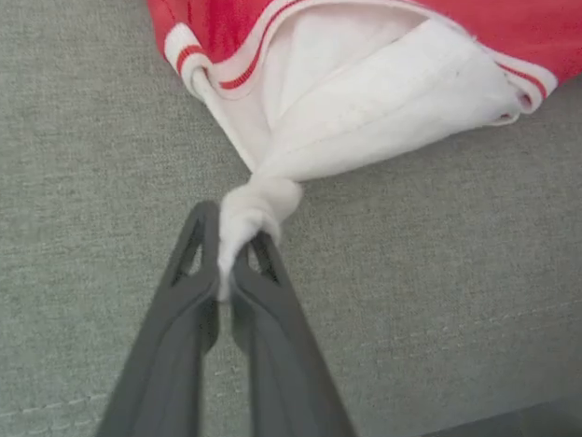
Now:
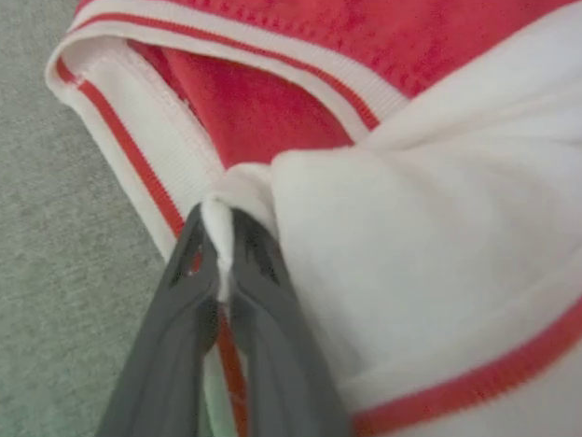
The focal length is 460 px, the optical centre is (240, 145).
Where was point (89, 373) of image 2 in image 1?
out of view
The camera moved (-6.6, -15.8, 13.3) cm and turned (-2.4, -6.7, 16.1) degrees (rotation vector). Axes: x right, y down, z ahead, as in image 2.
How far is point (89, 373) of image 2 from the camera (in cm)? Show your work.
Match in image 1: out of view, so can't triangulate
Depth ≈ 8.9 cm
